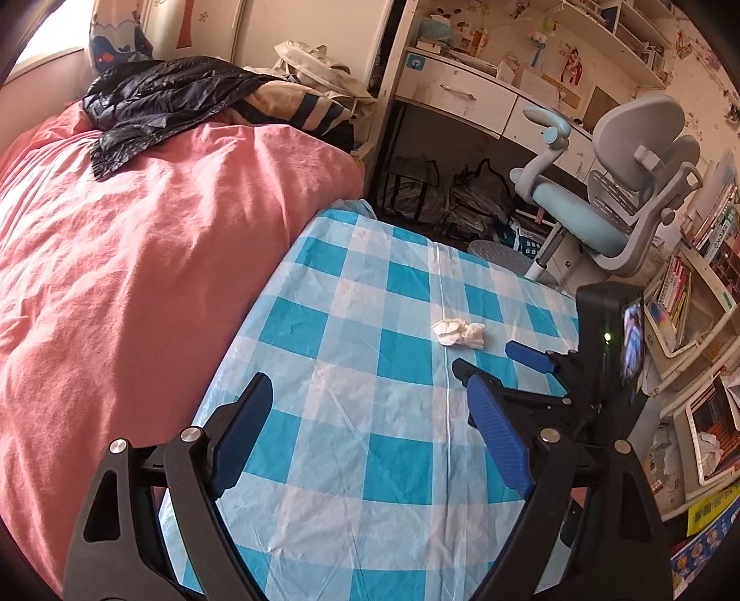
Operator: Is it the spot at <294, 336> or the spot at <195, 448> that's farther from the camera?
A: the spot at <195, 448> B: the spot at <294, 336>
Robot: B
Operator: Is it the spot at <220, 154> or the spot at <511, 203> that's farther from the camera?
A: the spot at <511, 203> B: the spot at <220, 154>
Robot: A
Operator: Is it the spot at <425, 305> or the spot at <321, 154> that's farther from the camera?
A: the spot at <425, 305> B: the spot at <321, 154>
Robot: B
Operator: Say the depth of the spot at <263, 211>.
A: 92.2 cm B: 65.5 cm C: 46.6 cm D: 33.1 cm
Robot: D
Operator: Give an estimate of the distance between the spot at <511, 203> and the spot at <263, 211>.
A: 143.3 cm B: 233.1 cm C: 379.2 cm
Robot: A
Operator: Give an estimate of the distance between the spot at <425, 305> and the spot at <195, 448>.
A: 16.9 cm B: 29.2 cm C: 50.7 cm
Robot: B
